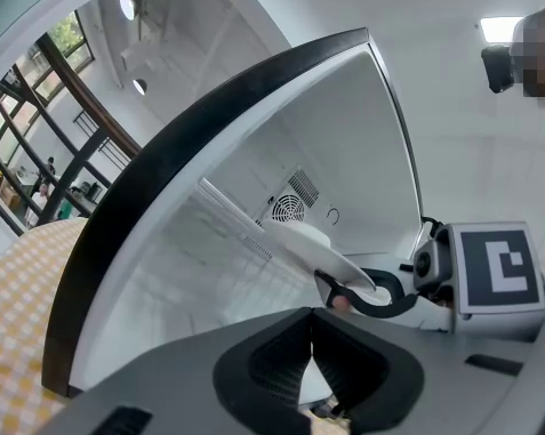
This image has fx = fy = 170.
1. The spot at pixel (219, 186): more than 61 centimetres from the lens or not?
No
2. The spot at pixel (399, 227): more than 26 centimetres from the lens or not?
Yes
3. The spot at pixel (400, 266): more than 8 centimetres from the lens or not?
Yes
